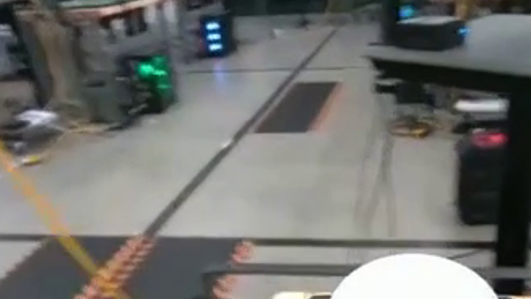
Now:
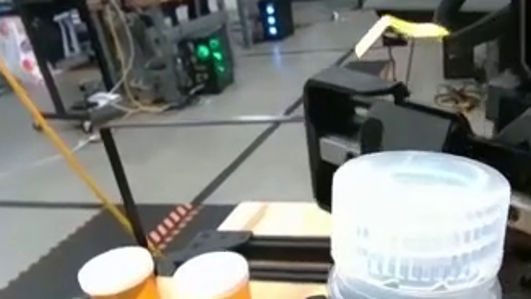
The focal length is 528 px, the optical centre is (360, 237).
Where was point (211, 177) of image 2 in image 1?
[162, 207]
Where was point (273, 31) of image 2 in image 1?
[214, 48]
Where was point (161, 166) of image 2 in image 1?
[105, 193]
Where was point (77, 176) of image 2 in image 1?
[11, 204]
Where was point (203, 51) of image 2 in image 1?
[146, 69]
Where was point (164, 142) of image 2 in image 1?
[107, 165]
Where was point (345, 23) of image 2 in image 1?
[288, 41]
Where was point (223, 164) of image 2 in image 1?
[174, 191]
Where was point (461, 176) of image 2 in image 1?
moved
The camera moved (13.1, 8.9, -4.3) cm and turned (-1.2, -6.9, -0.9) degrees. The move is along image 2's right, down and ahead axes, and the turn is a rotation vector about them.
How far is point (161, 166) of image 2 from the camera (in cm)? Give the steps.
In image 1: (105, 193)
Lens distortion: small
Corrected for the turn = (105, 193) rotated by (1.2, 6.9, 0.9) degrees = (180, 181)
Parallax in x = 180 - 161 = 19 px
Pixels from centre = 180 - 360 = -180 px
Depth = (focal length * move right - pixels from centre * move ahead) / parallax = (528 * 13.1 - (-180) * (-4.3)) / 19 = (6916.8 - 774) / 19 = 6142.8 / 19 = 323.3 cm
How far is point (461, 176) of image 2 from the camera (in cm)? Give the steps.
In image 1: it moved, so can't triangulate
Estimated depth ≈ 8.7 cm
